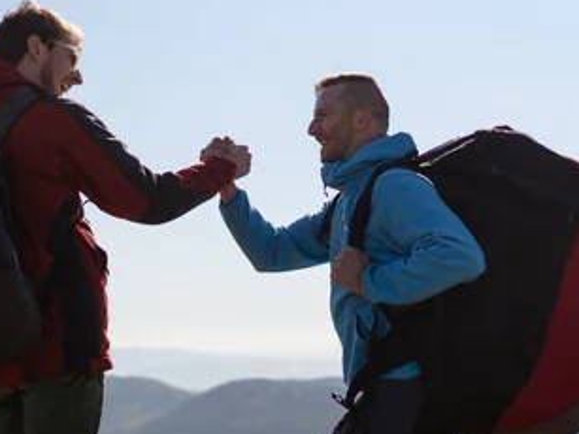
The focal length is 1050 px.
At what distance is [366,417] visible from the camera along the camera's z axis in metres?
4.77

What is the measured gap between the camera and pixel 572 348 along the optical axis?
478 centimetres

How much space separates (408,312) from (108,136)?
1.70 metres

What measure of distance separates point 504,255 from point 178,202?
1686mm

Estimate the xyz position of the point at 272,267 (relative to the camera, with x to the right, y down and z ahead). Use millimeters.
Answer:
(-99, 292, 6089)

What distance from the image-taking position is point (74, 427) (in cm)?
496

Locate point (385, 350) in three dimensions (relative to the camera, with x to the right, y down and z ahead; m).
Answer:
(0.45, 0.62, 4.85)

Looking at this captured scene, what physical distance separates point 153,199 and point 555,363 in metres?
2.10

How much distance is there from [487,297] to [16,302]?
2.17m

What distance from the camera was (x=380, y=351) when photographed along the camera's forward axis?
4.86 m

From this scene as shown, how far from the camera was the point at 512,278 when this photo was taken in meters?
4.86

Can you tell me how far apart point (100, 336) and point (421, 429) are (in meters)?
1.62

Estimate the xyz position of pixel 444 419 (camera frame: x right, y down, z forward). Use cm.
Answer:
(71, 93, 482)

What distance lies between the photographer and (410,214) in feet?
15.9

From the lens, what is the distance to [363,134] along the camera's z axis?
17.4 ft

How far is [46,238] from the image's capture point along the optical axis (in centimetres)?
506

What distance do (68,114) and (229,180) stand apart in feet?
3.54

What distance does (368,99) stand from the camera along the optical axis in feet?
17.5
